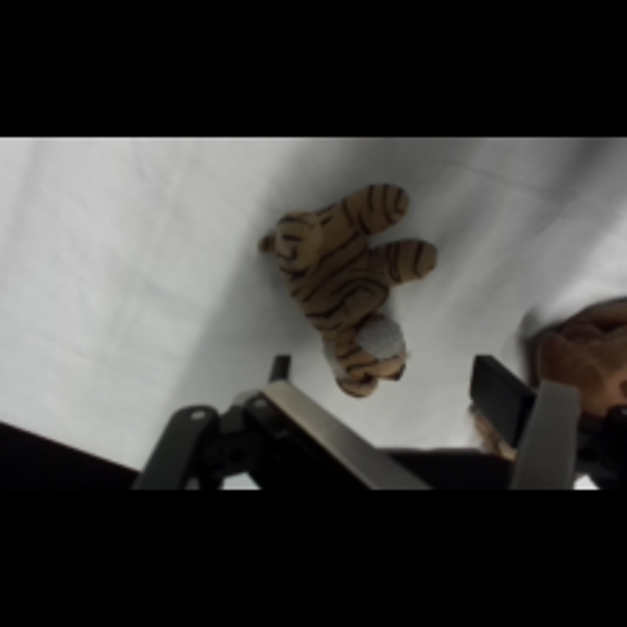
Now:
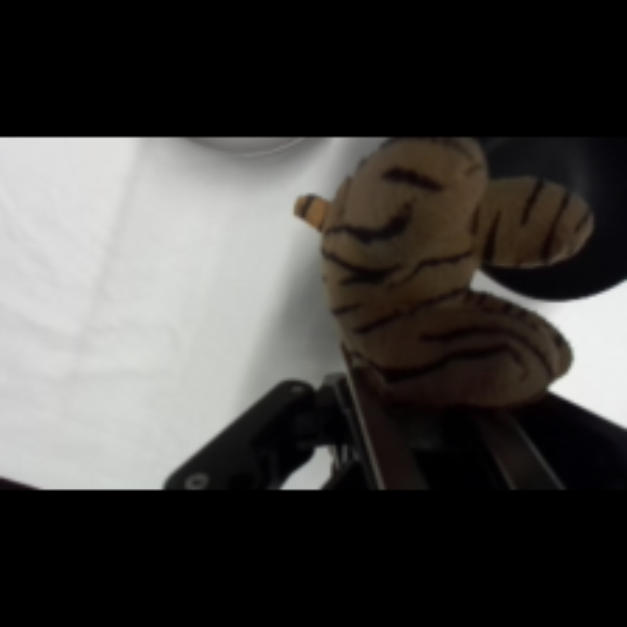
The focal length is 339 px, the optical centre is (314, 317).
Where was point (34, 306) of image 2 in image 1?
[161, 266]
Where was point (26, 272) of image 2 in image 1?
[155, 223]
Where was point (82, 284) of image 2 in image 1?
[223, 244]
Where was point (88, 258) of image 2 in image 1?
[235, 212]
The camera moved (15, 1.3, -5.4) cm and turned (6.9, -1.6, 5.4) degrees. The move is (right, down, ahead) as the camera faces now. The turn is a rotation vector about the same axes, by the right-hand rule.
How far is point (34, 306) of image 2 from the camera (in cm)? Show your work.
In image 1: (161, 266)
Lens distortion: small
With the camera's turn undone = (161, 266) rotated by (-6.9, 1.6, -5.4) degrees = (171, 321)
Parallax in x = 171 - 34 = 137 px
Pixels from centre = 171 - 314 = -143 px
Depth = (focal length · move right - pixels from centre · move ahead) / parallax = (339 · 15 - (-143) · (-5.4)) / 137 = (5085 - 772.2) / 137 = 4312.8 / 137 = 31.5 cm
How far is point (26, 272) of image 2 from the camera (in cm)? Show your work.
In image 1: (155, 223)
Lens distortion: small
With the camera's turn undone = (155, 223) rotated by (-6.9, 1.6, -5.4) degrees = (164, 281)
Parallax in x = 164 - 26 = 138 px
Pixels from centre = 164 - 314 = -150 px
Depth = (focal length · move right - pixels from centre · move ahead) / parallax = (339 · 15 - (-150) · (-5.4)) / 138 = (5085 - 810) / 138 = 4275 / 138 = 31.0 cm
